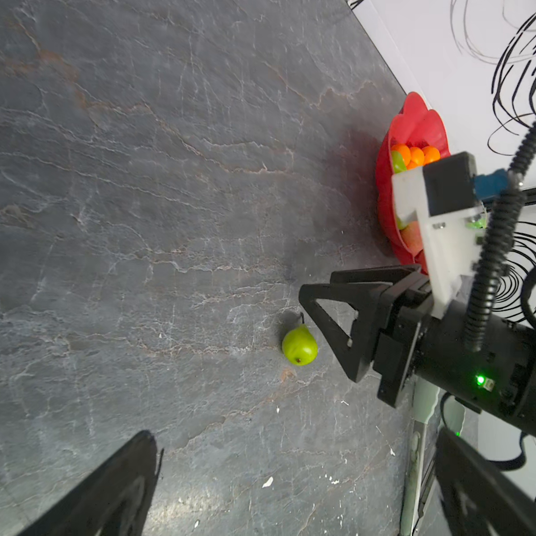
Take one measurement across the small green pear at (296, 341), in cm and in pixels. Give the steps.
True size ~ 3.0 cm
Endpoints: (281, 350), (312, 334)
Apparent size = sqrt((312 - 281)**2 + (350 - 334)**2) = 35 px
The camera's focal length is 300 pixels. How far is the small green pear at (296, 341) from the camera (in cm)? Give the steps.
Distance = focal length * true size / apparent size = 300 * 3.0 / 35 = 25.7 cm
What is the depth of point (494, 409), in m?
0.18
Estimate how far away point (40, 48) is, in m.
0.16
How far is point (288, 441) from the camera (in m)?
0.27
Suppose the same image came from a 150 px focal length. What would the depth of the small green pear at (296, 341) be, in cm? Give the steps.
Distance = focal length * true size / apparent size = 150 * 3.0 / 35 = 12.9 cm
